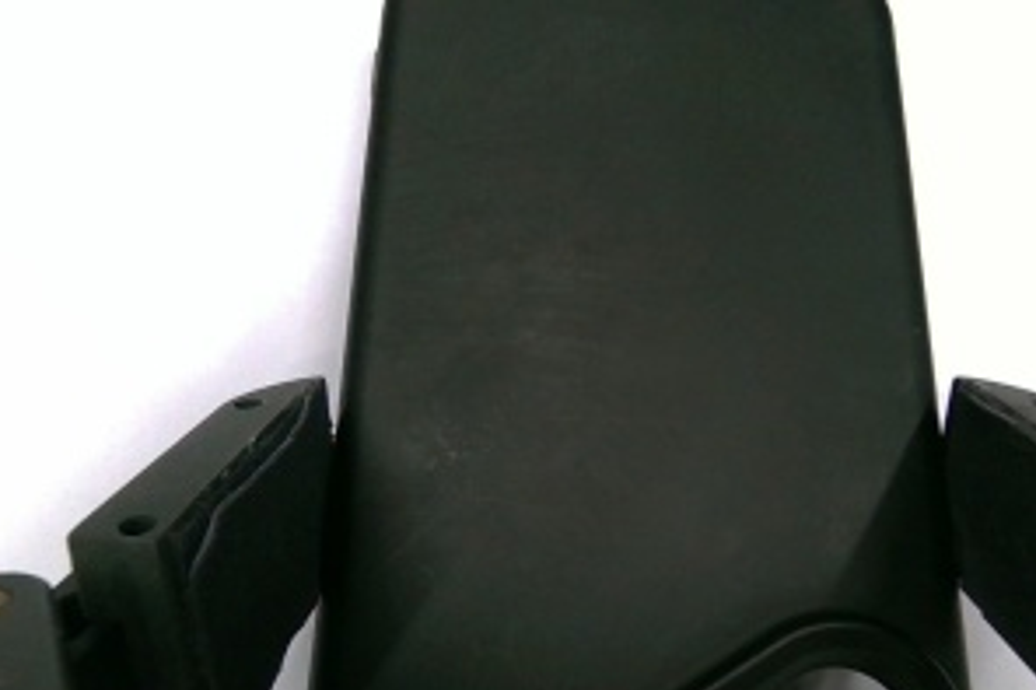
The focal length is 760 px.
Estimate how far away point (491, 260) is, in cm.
9.3
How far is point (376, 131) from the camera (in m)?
0.099
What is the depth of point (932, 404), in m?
0.092
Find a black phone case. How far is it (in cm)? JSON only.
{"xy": [642, 530], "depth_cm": 8.6}
